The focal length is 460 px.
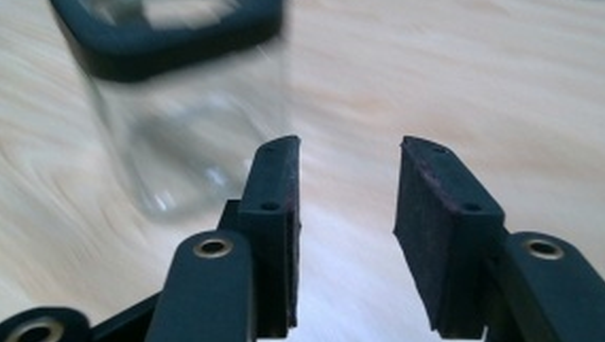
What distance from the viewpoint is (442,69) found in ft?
0.911

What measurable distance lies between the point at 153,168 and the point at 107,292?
0.209 ft

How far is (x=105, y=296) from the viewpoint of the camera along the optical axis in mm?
166

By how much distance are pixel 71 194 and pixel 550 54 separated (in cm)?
29.0

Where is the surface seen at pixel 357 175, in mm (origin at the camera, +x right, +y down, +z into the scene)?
(25, 2, 211)

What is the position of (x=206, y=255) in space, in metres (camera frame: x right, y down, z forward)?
(-0.014, 0.012, 0.069)

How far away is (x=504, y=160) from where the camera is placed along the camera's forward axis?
219 millimetres

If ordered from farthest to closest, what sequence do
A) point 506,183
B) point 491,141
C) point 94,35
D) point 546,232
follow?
point 491,141, point 506,183, point 546,232, point 94,35

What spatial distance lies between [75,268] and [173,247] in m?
0.036

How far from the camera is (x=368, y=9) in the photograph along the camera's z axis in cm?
33.7

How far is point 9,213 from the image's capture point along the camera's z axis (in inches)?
7.61

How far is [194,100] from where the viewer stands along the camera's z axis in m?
0.252

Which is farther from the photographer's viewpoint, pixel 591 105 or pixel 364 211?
pixel 591 105

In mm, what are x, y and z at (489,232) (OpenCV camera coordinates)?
(29, 10, 71)

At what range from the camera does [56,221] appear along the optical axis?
0.190 m

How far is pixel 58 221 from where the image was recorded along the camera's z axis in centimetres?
19.0

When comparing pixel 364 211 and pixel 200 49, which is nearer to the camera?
pixel 200 49

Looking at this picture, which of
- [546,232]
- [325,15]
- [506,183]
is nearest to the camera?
[546,232]

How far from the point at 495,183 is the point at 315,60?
0.435ft

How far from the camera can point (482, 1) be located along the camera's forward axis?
351 millimetres

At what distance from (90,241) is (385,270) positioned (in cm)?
11.5

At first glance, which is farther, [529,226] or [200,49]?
[529,226]
